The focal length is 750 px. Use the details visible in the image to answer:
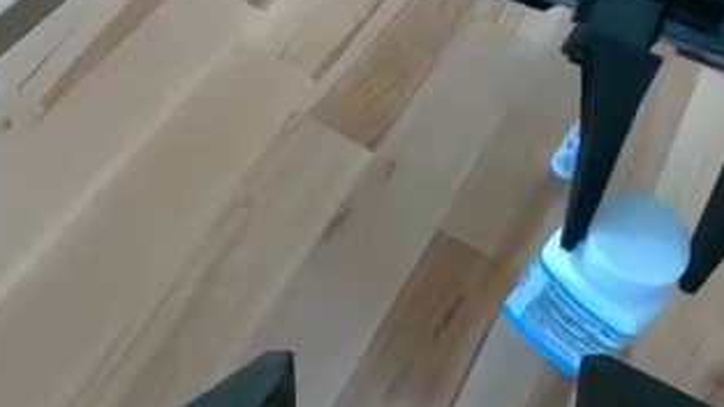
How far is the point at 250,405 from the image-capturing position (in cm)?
8.3

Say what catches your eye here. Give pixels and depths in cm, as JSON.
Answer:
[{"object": "blue label", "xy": [579, 313], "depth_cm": 29.2}]

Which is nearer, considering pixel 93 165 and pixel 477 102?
pixel 93 165

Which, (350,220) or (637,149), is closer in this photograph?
(350,220)

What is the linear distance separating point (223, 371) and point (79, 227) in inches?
3.48

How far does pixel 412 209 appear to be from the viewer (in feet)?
1.175

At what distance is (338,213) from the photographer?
0.349 m

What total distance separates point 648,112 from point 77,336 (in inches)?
12.53

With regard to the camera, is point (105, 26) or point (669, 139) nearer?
point (105, 26)

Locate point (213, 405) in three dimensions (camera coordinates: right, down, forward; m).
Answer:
(-0.017, 0.023, 0.084)

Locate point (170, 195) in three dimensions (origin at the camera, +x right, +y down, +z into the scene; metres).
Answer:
(-0.085, -0.003, 0.338)

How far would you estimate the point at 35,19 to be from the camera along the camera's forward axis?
0.649 ft

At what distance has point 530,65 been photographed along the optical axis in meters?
0.422

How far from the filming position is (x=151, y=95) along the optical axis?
1.193ft

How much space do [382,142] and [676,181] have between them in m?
0.161

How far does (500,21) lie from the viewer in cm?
43.6

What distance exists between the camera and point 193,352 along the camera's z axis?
0.995ft

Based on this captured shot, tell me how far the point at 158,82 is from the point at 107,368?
5.68 inches
